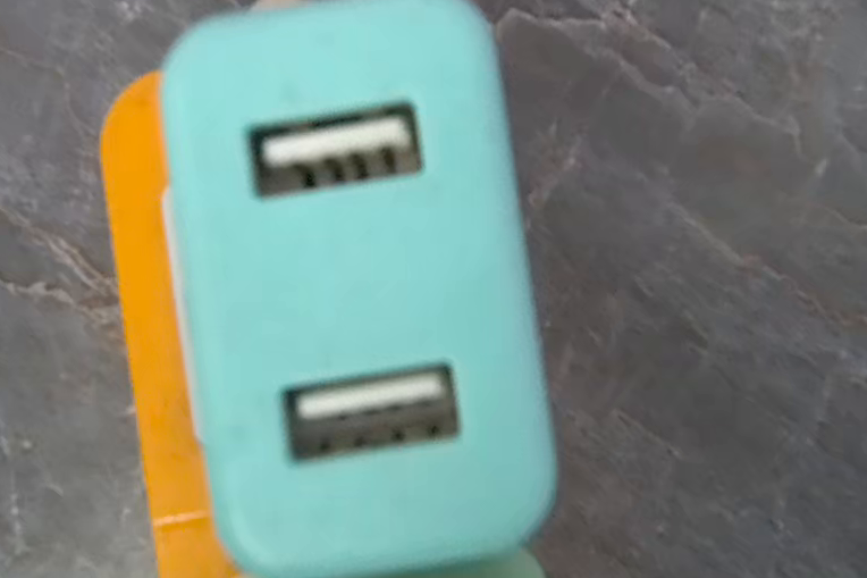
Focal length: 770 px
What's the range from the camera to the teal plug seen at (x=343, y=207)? 6 centimeters
